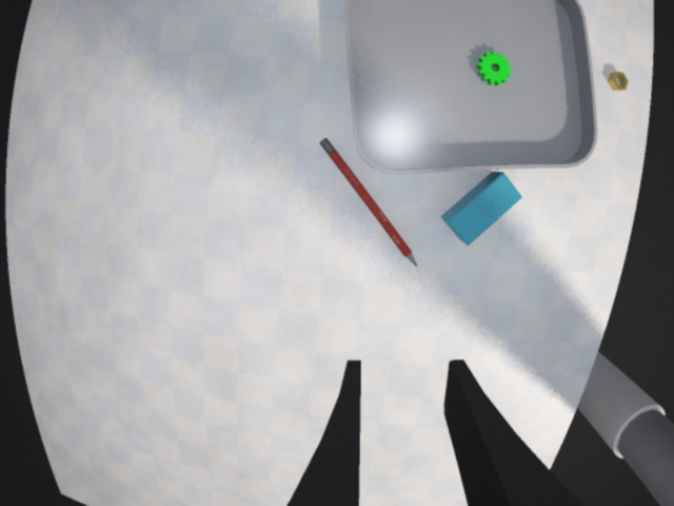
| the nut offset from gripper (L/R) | right by 10 inches |
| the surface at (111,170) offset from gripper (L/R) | left by 11 inches |
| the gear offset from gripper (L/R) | right by 4 inches |
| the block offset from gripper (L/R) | right by 4 inches |
